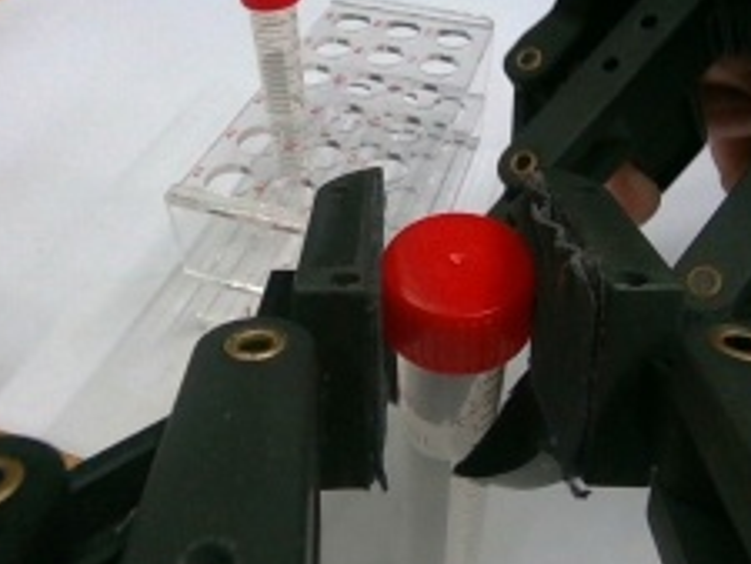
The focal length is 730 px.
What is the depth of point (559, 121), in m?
0.14
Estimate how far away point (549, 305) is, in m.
0.10
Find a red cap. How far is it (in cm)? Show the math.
Pixel: (458, 265)
Edges: (458, 215), (458, 372)
Span in the image = 372 - 215 = 157 px
Real span: about 2.3 cm
Depth = focal length * real span / span in the image = 730 * 2.3 / 157 = 10.7 cm
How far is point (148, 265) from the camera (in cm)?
31.5
